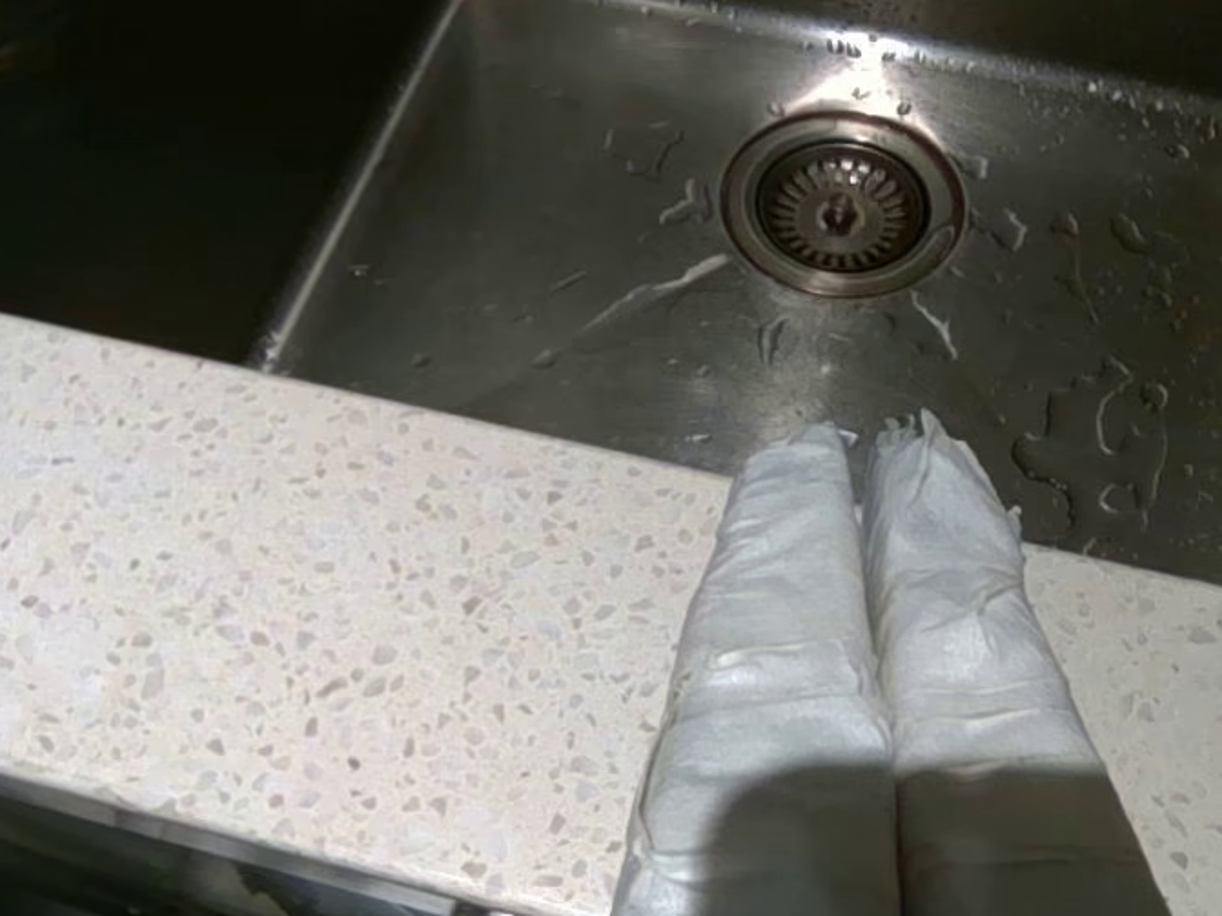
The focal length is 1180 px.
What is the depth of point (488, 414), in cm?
53.4
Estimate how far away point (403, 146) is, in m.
0.607
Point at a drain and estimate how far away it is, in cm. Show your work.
Pixel: (842, 188)
Edges: (723, 206), (958, 206)
Size in the image = 958 − 723 = 235 px
Real size ≈ 11.9 cm
Depth = focal length × real size / size in the image = 1180 × 11.9 / 235 = 59.8 cm
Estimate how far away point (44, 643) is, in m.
0.239
